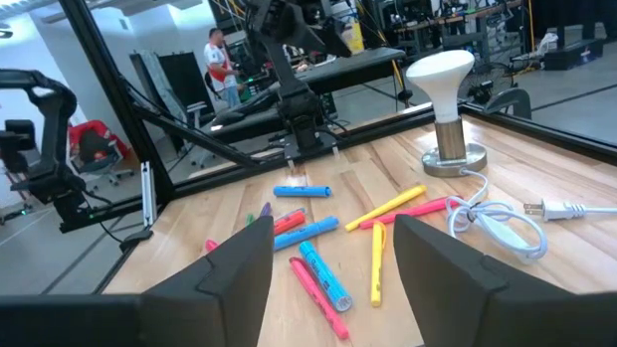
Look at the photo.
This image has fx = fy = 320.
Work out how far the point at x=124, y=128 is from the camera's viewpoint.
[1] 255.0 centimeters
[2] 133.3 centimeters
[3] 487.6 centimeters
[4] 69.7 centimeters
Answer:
4
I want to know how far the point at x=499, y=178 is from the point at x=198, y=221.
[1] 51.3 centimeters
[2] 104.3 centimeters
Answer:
1
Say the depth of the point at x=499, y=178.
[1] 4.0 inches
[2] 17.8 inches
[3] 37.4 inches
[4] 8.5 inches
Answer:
2
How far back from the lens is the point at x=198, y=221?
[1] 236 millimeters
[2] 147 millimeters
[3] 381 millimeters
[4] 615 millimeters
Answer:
4
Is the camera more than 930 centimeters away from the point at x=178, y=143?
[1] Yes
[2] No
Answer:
2
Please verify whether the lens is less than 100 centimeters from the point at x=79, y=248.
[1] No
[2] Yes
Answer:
1
